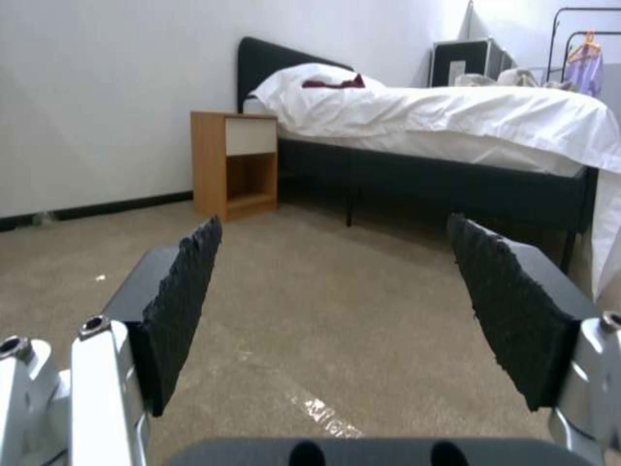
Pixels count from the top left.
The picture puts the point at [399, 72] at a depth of 13.4ft.
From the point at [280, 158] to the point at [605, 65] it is 16.5ft.
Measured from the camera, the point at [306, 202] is 7.1ft away.
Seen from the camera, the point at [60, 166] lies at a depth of 5.0ft.
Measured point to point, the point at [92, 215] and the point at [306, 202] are 4.0ft apart.
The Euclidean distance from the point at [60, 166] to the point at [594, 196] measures 7.4ft.
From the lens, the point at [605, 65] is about 14.2ft away.
